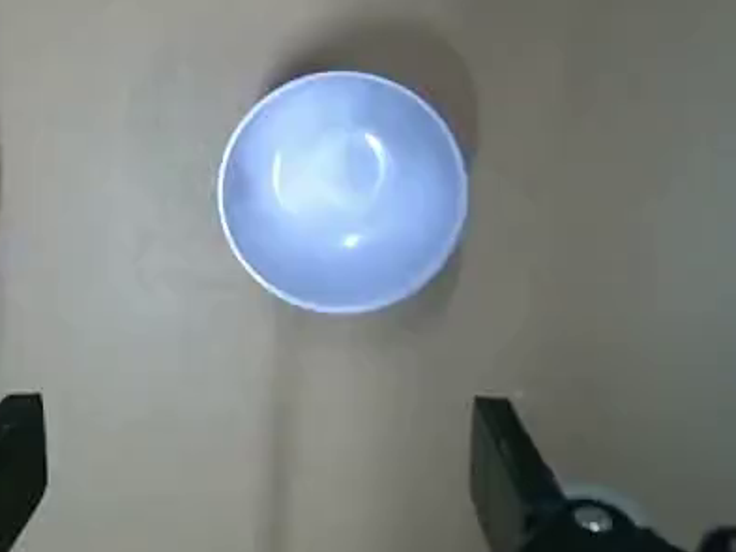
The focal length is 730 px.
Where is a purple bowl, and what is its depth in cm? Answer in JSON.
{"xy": [345, 193], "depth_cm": 43.7}
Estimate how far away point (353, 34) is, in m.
0.426
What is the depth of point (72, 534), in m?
0.501
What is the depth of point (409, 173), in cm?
42.6
